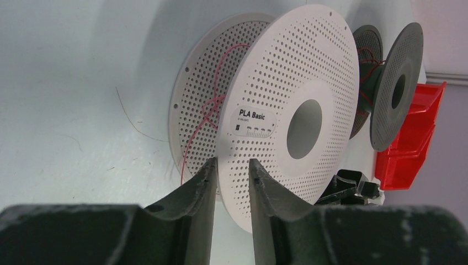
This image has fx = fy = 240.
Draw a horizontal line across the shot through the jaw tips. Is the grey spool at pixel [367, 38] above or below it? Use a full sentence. In the shot, the grey spool at pixel [367, 38] is above the jaw tips.
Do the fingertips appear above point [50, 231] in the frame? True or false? True.
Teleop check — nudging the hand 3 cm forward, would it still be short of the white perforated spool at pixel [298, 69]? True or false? True.
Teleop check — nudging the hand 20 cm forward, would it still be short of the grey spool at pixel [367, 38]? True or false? True.
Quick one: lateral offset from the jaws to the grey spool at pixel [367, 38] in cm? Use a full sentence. The lateral shift required before the jaws line up with the grey spool at pixel [367, 38] is 22.0 cm right.
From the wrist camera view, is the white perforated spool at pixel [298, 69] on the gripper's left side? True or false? False.
